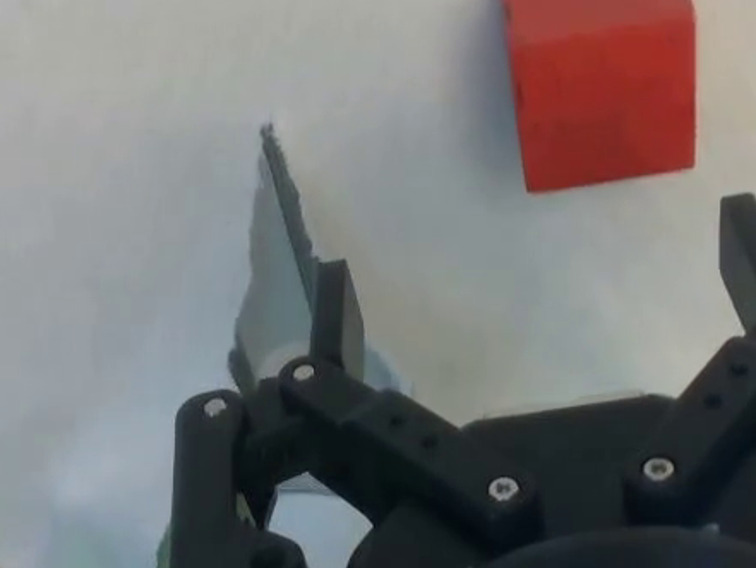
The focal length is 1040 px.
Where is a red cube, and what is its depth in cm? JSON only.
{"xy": [600, 36], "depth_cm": 27.6}
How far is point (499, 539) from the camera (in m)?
0.14
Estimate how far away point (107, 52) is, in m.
0.33
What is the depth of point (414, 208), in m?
0.37
